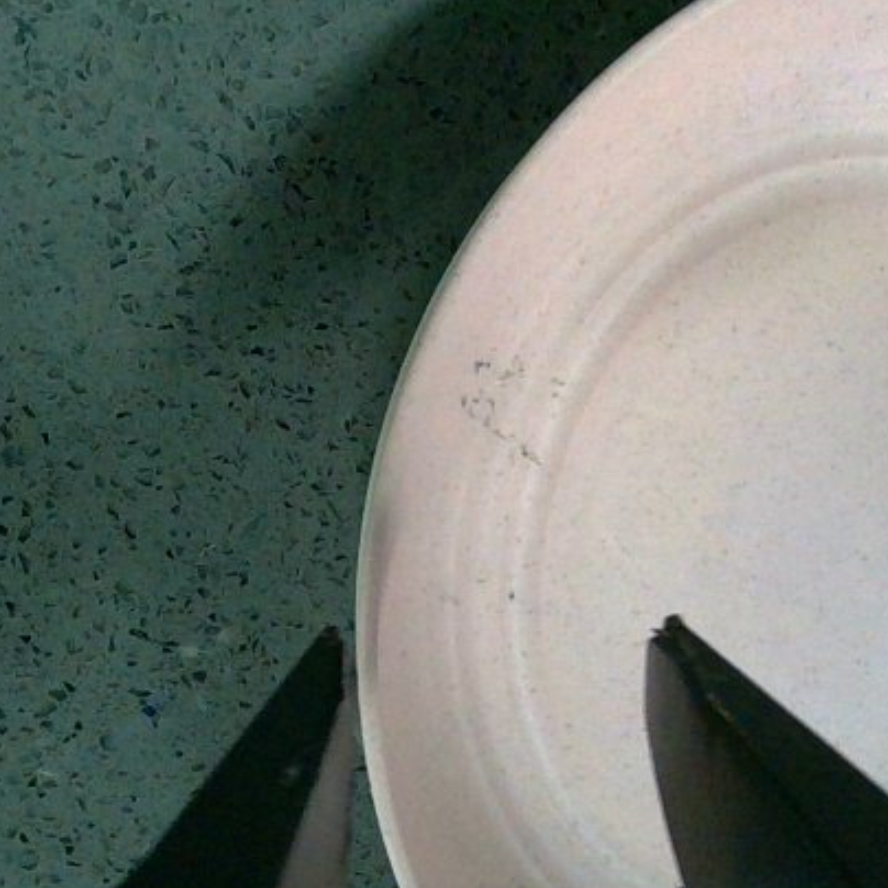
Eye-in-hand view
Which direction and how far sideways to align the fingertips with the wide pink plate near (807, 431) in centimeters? 6.9 right
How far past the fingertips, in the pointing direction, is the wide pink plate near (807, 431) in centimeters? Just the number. 7.3
